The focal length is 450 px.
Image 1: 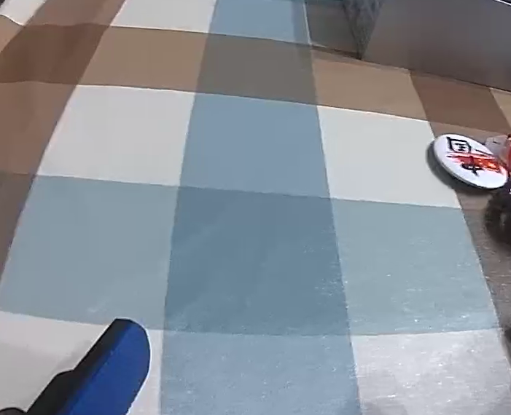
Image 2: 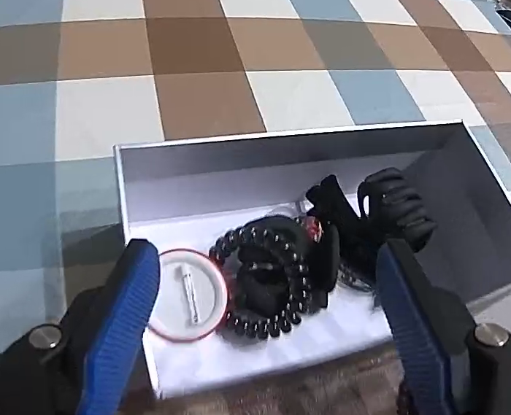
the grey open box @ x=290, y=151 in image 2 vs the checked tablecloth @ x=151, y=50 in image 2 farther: the checked tablecloth
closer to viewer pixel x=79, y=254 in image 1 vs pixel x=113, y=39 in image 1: pixel x=79, y=254 in image 1
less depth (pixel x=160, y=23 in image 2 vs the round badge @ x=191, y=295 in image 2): the round badge @ x=191, y=295 in image 2
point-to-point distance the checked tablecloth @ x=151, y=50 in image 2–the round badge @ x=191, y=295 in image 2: 18.1 cm
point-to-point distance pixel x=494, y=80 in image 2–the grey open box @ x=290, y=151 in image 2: 28.6 cm
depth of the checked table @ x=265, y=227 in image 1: 17.6 cm
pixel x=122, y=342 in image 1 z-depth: 10.1 cm
